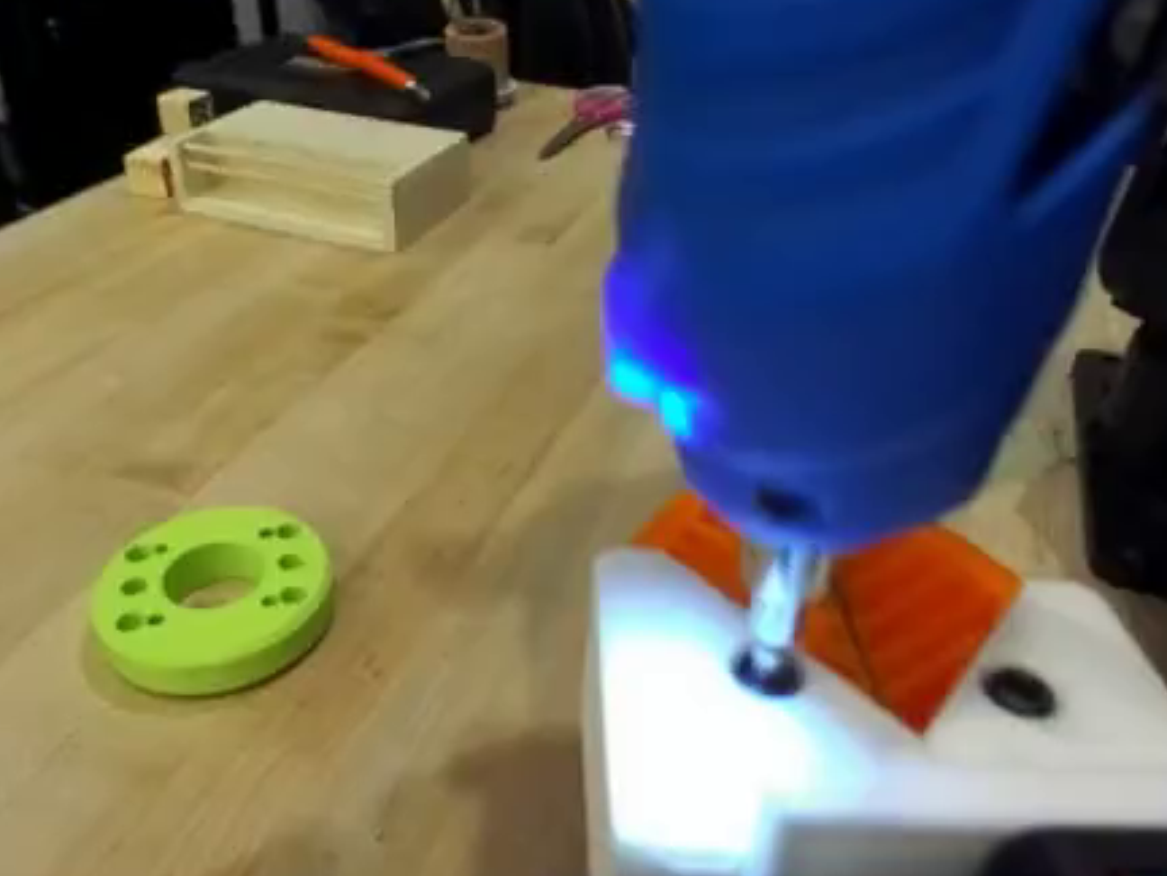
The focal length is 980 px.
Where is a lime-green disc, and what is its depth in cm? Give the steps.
Location: (193, 650)
Edge pixels: (93, 601), (330, 601)
Size in the image = 330 - 93 = 237 px
Real size ≈ 8.7 cm
Depth = focal length * real size / size in the image = 980 * 8.7 / 237 = 36.0 cm
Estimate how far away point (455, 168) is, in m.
0.720
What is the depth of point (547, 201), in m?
0.759
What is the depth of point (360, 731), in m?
0.342
